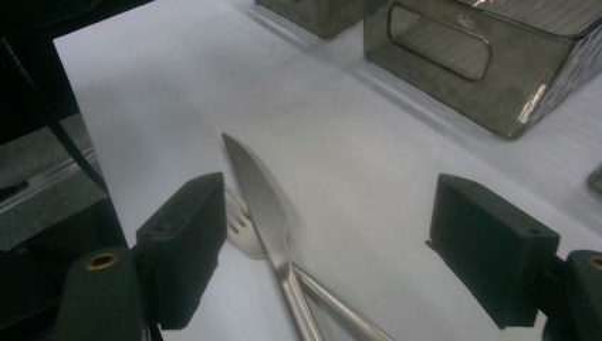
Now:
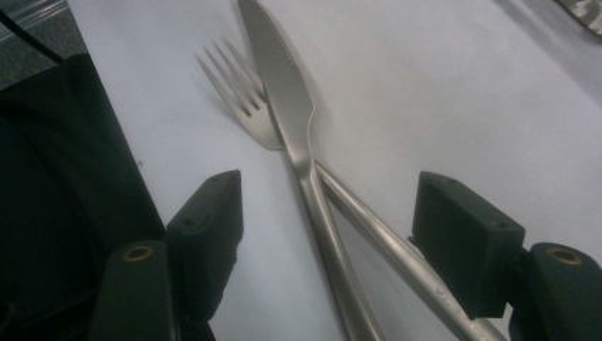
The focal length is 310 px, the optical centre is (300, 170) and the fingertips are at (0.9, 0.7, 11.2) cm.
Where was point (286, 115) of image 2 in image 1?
[266, 228]
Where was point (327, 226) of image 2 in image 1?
[307, 321]
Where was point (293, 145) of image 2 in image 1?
[273, 252]
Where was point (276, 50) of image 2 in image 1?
[255, 178]
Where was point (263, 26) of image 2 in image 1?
[245, 161]
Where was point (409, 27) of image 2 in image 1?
[360, 147]
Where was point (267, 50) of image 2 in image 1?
[249, 179]
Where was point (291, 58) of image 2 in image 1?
[268, 183]
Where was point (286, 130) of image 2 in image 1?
[267, 240]
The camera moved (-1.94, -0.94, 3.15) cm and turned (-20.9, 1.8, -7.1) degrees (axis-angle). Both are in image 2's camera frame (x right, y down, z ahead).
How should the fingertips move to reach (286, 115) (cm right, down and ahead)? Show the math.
Same point in image 1: (266, 228)
Lens distortion: small
With the camera's turn undone = (266, 228) rotated by (20.9, -1.8, 7.1) degrees = (256, 109)
Parallax in x = 256 − 286 = -30 px
Pixels from centre = 256 − 300 = -44 px
Depth = (focal length × move right − pixels from centre × move ahead) ÷ parallax = (310 × (-1.94) − (-44) × 3.15) ÷ (-30) = (-601.4 − (-138.6)) ÷ (-30) = -462.8 ÷ (-30) = 15.4 cm
Right of the camera = (x − centre x) × depth ÷ focal length = (286 − 300) × 15.4 ÷ 310 = -0.7 cm
Down from the camera = (y − centre y) × depth ÷ focal length = (115 − 170) × 15.4 ÷ 310 = -2.7 cm
From the fingertips = (right, down, depth) − fingertips = (-0.7, -2.7, 15.4) − (0.9, 0.7, 11.2) = (-1.6, -3.4, 4.2) cm
Between the fingers? no
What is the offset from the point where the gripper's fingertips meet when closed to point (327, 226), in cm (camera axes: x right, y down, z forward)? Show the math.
Same point in image 1: (307, 321)
Lens distortion: small
With the camera's turn undone = (307, 321) rotated by (20.9, -1.8, 7.1) degrees = (287, 197)
Parallax in x = 287 − 327 = -40 px
Pixels from centre = 287 − 300 = -13 px
Depth = (focal length × move right − pixels from centre × move ahead) ÷ parallax = (310 × (-1.94) − (-13) × 3.15) ÷ (-40) = (-601.4 − (-40.95)) ÷ (-40) = -560.45 ÷ (-40) = 14.0 cm
Right of the camera = (x − centre x) × depth ÷ focal length = (327 − 300) × 14.0 ÷ 310 = 1.2 cm
Down from the camera = (y − centre y) × depth ÷ focal length = (226 − 170) × 14.0 ÷ 310 = 2.5 cm
From the fingertips = (right, down, depth) − fingertips = (1.2, 2.5, 14.0) − (0.9, 0.7, 11.2) = (0.3, 1.8, 2.8) cm
Between the fingers? no
